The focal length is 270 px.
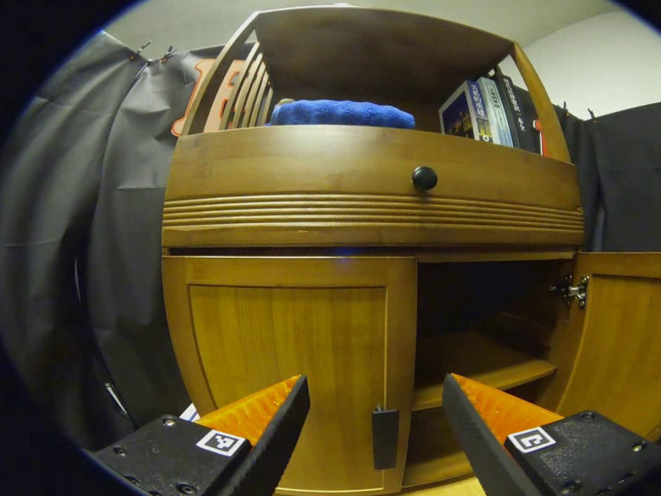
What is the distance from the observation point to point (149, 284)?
51.4 cm

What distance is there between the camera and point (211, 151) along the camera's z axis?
9.80 inches

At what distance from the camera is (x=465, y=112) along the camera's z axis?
1.406 feet

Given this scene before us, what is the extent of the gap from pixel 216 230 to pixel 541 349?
49.7 centimetres

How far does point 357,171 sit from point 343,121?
91 mm

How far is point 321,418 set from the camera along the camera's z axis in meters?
0.256

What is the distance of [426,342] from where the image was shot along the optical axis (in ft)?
1.567

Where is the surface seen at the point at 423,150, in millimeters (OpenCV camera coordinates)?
(92, -116, 245)

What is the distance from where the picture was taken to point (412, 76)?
536 millimetres

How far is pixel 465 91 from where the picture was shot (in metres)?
0.415

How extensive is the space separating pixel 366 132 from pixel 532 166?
21.1 centimetres

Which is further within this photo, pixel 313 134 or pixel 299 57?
pixel 299 57

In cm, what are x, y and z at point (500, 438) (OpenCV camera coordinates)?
(6.0, 8.4, 6.0)

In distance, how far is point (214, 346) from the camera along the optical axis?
0.256m

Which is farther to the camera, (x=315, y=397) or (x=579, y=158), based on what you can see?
(x=579, y=158)

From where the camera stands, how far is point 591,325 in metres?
0.202

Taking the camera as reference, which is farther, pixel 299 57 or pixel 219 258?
pixel 299 57

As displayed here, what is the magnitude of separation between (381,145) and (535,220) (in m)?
0.202

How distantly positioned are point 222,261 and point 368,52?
1.993 ft

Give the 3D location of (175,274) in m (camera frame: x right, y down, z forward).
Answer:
(-0.168, 0.030, 0.251)

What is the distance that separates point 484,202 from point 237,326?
0.979ft
